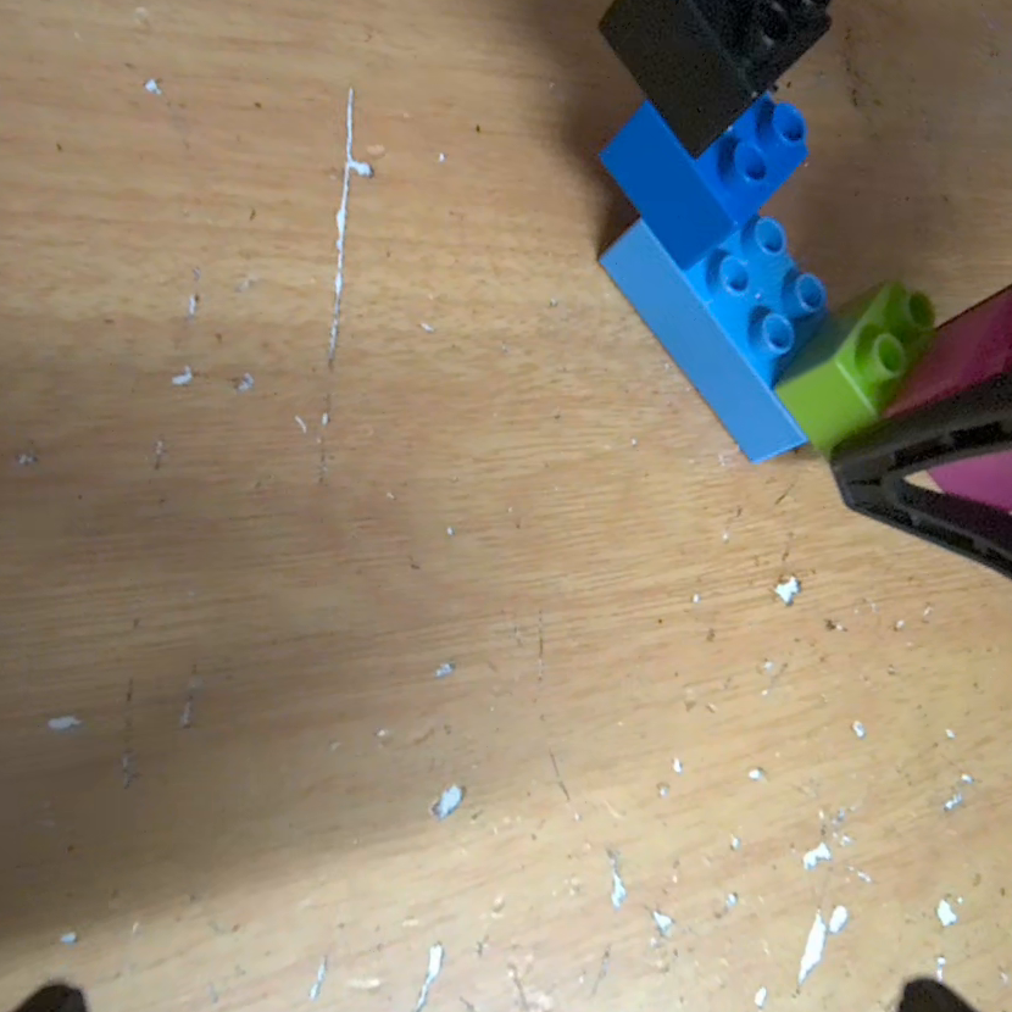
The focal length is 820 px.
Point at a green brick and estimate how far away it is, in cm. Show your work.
Pixel: (848, 372)
Edges: (822, 329), (894, 393)
Size in the image = sqrt((894 - 822)^2 + (393 - 329)^2) = 96 px
Physical size ≈ 2.0 cm
Distance from the camera = focal length * physical size / size in the image = 820 * 2.0 / 96 = 17.1 cm
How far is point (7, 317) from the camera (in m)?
0.150
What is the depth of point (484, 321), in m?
0.189
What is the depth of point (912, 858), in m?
0.216
